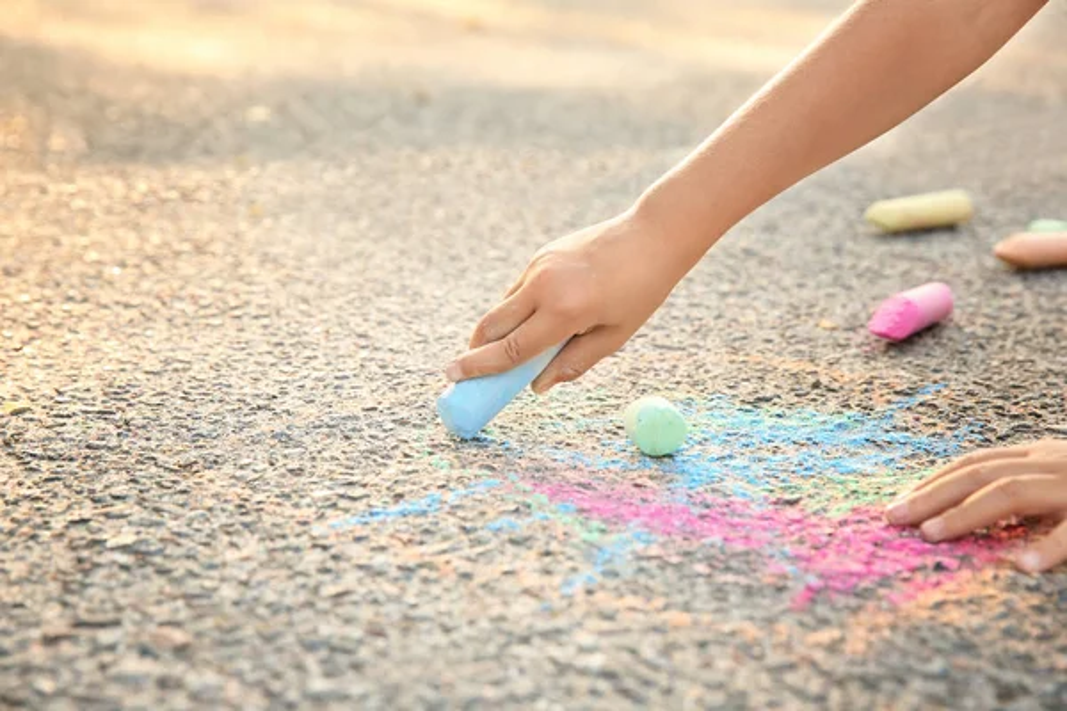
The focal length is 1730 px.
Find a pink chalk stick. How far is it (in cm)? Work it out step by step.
Pixel: (911, 311)
Edges: (870, 331), (950, 294)
Span in pixels = √((950 − 870)² + (331 − 294)²) = 88 px
Physical span ≈ 5.5 cm
Depth = focal length × physical span / span in pixels = 1730 × 5.5 / 88 = 108.1 cm
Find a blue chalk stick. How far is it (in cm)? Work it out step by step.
Pixel: (488, 395)
Edges: (445, 422), (564, 342)
Span in pixels = √((564 − 445)² + (422 − 342)²) = 143 px
Physical span ≈ 7.5 cm
Depth = focal length × physical span / span in pixels = 1730 × 7.5 / 143 = 90.7 cm
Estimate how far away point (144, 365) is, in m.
1.028
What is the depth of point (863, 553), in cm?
82.5
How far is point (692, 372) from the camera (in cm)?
103.6
